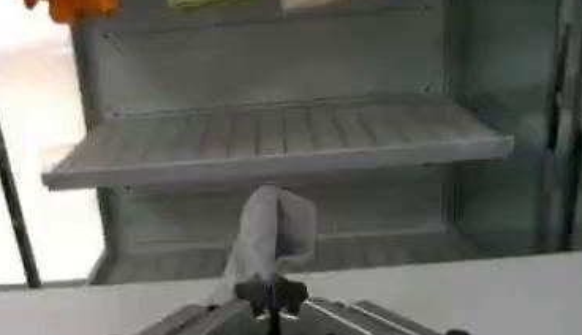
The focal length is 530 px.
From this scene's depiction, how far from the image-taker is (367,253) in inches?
52.96

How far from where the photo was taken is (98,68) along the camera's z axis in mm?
1305

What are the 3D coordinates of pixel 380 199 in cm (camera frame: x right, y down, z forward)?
(23.3, 8.6, 140.2)

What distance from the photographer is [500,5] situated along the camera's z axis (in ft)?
3.430

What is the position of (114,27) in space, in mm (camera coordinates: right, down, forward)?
(-437, -345, 1274)

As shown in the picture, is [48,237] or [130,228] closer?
[130,228]

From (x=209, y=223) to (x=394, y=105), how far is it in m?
0.576

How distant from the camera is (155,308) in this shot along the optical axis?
43.6 cm

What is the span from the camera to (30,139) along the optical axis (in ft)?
5.165

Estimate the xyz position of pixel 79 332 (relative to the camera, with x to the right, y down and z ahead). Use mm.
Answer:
(-171, 134, 409)

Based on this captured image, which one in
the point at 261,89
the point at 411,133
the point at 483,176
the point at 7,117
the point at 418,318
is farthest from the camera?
the point at 7,117

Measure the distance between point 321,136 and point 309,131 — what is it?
49mm

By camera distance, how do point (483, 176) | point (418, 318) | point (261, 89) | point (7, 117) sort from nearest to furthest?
point (418, 318) < point (483, 176) < point (261, 89) < point (7, 117)

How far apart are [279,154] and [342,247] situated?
1.552 feet

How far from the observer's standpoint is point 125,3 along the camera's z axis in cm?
125.6

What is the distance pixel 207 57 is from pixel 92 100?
0.323 meters

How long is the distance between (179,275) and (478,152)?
762 millimetres

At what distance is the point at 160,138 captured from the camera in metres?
1.150

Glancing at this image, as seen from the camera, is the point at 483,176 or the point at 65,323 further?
the point at 483,176

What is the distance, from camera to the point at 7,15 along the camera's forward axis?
4.763ft

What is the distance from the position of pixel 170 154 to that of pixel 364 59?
0.558 metres

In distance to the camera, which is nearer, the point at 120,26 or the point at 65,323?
the point at 65,323

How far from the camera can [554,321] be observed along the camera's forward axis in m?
0.397
